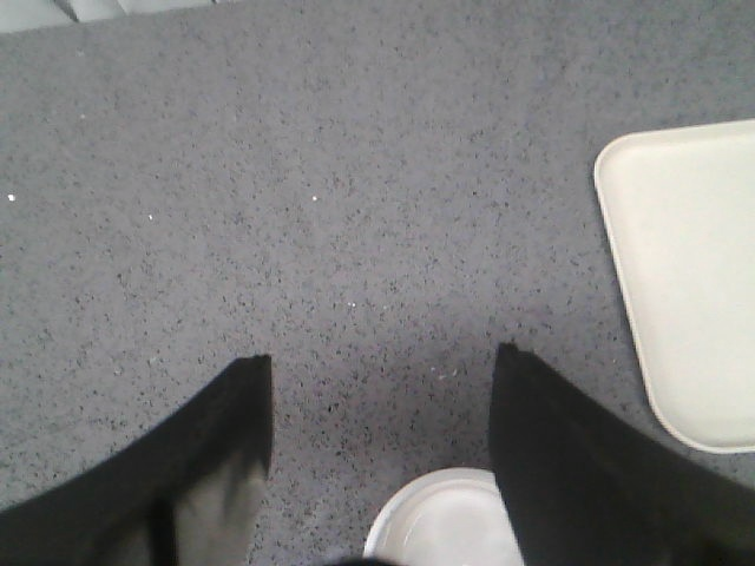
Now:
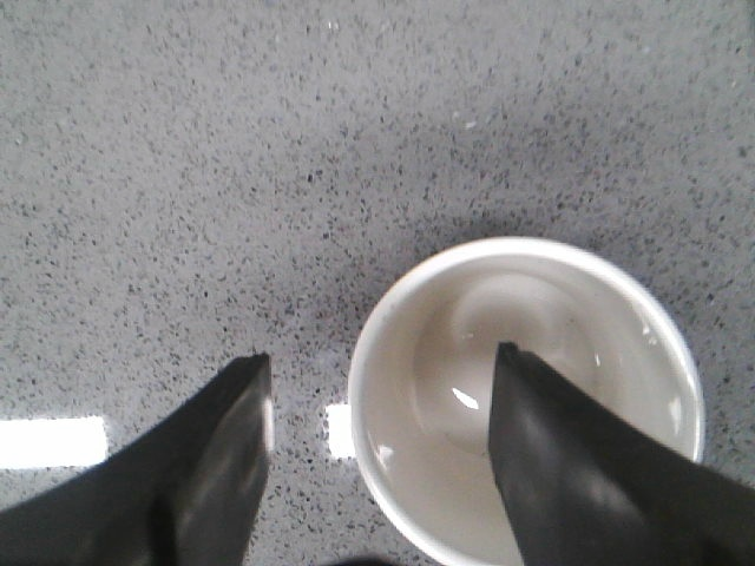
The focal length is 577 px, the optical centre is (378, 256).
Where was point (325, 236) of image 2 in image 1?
[338, 453]
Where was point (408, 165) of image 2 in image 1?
[400, 403]
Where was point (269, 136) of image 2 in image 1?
[302, 376]
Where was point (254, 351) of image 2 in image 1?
[278, 546]
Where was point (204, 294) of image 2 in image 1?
hidden
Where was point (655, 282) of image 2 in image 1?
hidden
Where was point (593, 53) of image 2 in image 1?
[522, 334]
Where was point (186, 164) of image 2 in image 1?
hidden
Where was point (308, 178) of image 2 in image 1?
[328, 409]
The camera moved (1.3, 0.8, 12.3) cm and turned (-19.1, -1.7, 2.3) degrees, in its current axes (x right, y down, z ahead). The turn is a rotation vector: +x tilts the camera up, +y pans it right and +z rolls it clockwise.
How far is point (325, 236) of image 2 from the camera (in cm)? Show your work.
Match in image 1: (338, 453)
Lens distortion: small
With the camera's turn undone = (338, 453) rotated by (19.1, 1.7, -2.3) degrees = (361, 254)
Parallax in x = 361 - 325 = 36 px
Pixels from centre = 361 - 378 = -17 px
Depth = (focal length * move right - pixels from centre * move ahead) / parallax = (577 * 1.3 - (-17) * 12.3) / 36 = (750.1 - (-209.1)) / 36 = 959.2 / 36 = 26.6 cm
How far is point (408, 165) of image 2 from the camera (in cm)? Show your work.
Match in image 1: (400, 403)
Lens distortion: small
With the camera's turn undone = (400, 403) rotated by (19.1, 1.7, -2.3) degrees = (418, 206)
Parallax in y = 206 - 165 = 41 px
Pixels from centre = 206 - 256 = -50 px
Depth = (focal length * move down - pixels from centre * move ahead) / parallax = (577 * 0.8 - (-50) * 12.3) / 41 = (461.6 - (-615)) / 41 = 1076.6 / 41 = 26.3 cm
